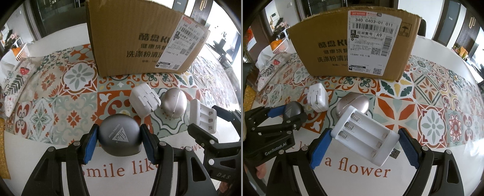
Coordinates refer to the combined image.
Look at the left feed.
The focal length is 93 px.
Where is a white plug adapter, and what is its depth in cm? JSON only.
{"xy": [144, 100], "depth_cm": 12.4}
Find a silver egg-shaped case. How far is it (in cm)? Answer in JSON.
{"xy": [174, 104], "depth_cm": 14.4}
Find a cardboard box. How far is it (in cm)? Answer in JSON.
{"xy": [135, 37], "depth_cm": 10.9}
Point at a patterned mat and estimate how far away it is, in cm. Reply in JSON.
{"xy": [75, 90], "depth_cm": 17.8}
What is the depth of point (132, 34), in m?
0.104
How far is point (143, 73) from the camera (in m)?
0.202
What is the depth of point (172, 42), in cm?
11.5
